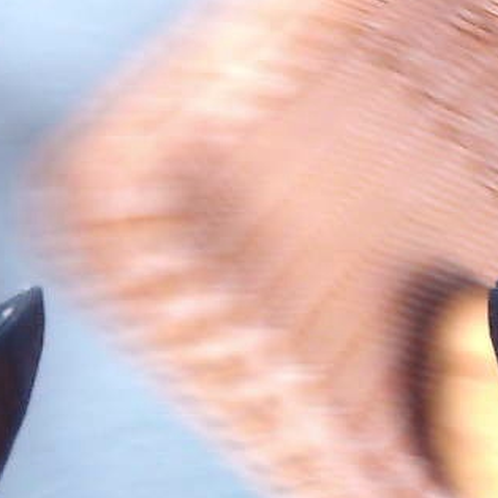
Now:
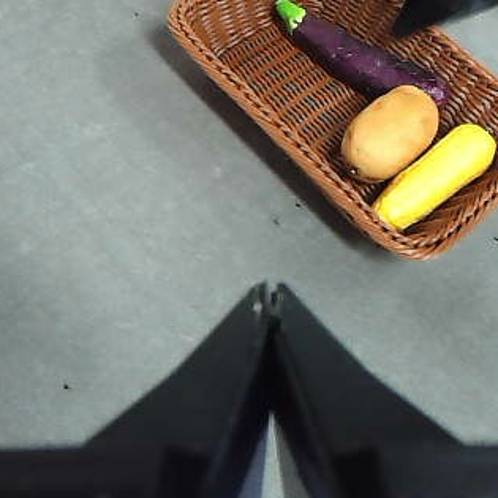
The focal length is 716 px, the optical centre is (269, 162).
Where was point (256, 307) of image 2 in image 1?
on the gripper
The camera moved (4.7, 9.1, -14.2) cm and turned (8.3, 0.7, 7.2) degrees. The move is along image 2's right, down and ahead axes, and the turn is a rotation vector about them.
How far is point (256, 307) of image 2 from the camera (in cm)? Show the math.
In image 1: it moves with the camera, so can't triangulate
Depth ≈ 11.7 cm
